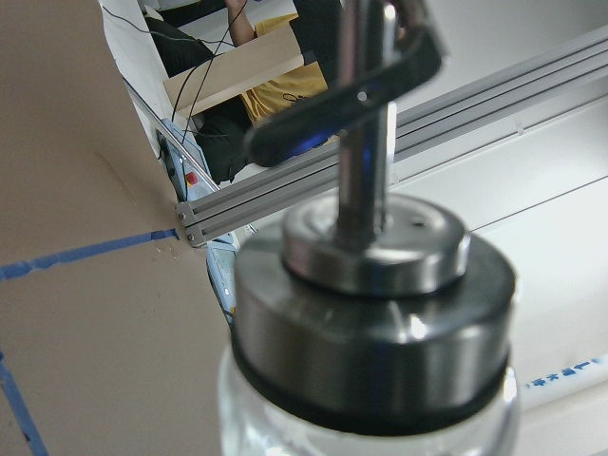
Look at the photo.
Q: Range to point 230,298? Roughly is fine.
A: 95 centimeters
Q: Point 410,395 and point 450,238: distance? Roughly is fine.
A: 6 centimeters
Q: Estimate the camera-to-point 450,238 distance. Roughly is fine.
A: 16 centimeters
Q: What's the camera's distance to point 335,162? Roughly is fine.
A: 61 centimeters
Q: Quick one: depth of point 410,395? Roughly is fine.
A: 14 centimeters
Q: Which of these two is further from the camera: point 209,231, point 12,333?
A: point 209,231
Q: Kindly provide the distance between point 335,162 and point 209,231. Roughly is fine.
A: 20 centimeters
